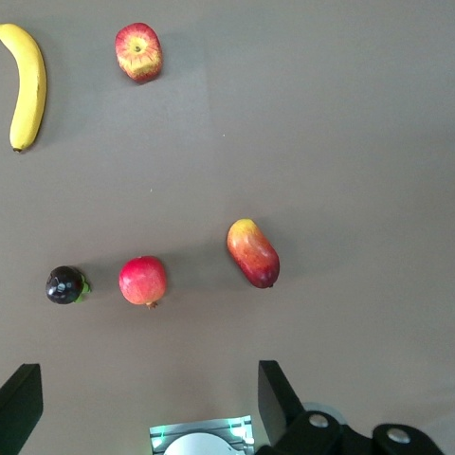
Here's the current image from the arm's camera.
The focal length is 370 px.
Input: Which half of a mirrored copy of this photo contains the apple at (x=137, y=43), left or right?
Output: right
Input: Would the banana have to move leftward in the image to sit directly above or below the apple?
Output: no
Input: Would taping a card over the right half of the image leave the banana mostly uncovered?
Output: yes
